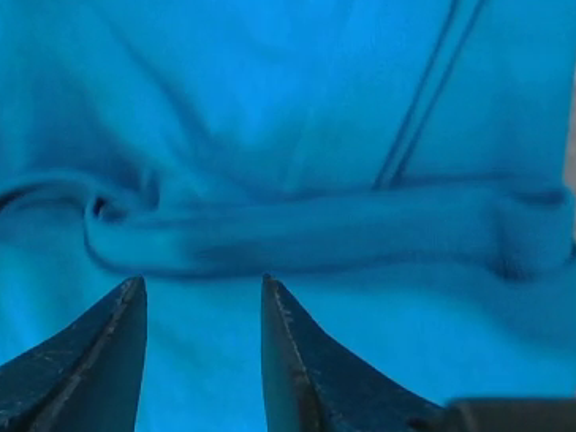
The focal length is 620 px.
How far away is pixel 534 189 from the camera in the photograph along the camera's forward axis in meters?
0.150

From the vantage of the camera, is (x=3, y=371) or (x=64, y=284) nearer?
(x=3, y=371)

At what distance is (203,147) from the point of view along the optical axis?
0.176 meters

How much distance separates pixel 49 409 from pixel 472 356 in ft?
0.394

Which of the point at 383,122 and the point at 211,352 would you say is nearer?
the point at 383,122

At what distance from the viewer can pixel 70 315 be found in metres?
0.214

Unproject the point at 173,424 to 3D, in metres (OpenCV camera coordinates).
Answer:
(-0.041, 0.074, 0.216)

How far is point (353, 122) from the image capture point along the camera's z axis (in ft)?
0.524

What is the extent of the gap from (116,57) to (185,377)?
4.14 inches

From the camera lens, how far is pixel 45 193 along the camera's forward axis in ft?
0.653

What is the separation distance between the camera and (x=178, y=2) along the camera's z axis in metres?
0.167

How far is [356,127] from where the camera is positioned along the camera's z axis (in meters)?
0.160

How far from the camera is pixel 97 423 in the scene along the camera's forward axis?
0.311 ft

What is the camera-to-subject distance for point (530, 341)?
0.517 ft

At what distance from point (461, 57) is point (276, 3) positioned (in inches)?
1.87

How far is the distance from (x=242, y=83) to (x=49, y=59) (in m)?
0.064

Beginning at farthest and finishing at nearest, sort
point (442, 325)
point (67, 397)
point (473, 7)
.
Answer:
point (442, 325) > point (473, 7) > point (67, 397)

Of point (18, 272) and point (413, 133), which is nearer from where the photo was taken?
point (413, 133)

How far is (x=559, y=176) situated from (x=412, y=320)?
50mm

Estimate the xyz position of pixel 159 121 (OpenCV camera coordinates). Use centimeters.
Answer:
(-3.8, -2.7, 17.8)

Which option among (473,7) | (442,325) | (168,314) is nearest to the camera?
(473,7)

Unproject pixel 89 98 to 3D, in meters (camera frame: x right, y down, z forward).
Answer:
(-0.060, -0.036, 0.184)
